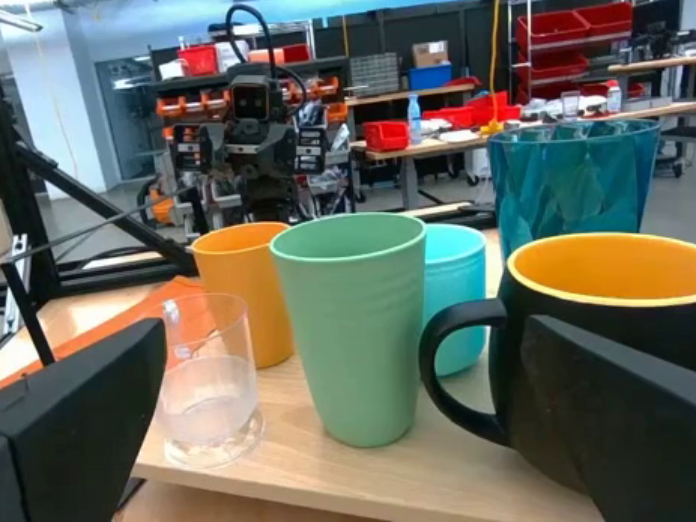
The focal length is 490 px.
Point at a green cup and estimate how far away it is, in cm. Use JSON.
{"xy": [349, 289], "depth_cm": 23.2}
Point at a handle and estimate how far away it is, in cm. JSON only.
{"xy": [480, 312], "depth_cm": 22.6}
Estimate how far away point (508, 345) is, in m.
0.222
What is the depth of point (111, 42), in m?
4.915
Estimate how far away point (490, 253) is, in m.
0.669
